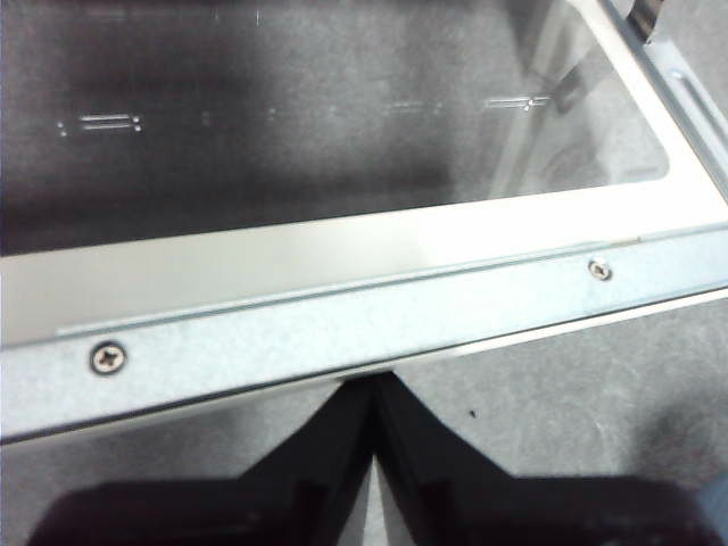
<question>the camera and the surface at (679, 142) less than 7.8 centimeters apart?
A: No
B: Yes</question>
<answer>A: No</answer>
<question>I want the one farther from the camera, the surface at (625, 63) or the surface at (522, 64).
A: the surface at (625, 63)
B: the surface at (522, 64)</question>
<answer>B: the surface at (522, 64)</answer>
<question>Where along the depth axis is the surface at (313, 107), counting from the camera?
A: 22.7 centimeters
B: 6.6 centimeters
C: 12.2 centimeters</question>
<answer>A: 22.7 centimeters</answer>
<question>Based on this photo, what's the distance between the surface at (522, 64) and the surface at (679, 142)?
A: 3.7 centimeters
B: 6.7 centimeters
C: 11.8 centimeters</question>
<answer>C: 11.8 centimeters</answer>
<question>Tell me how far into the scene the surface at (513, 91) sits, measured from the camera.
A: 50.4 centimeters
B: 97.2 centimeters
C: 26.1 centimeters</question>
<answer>C: 26.1 centimeters</answer>
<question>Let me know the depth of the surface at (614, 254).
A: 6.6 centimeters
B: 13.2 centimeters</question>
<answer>B: 13.2 centimeters</answer>
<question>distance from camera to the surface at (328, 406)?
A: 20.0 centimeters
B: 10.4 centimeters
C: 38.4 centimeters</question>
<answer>B: 10.4 centimeters</answer>
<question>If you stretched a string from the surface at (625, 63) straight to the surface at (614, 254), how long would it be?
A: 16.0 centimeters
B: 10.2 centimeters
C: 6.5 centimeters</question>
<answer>B: 10.2 centimeters</answer>
